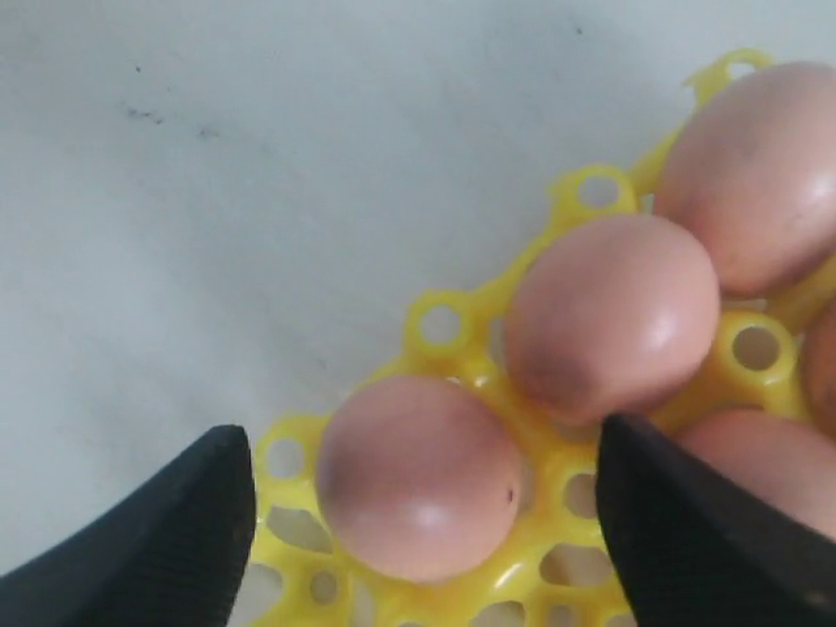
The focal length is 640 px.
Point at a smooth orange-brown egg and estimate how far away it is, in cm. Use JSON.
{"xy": [419, 476], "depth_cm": 12.3}
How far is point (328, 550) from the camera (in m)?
0.177
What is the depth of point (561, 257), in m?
0.132
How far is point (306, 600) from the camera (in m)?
0.173
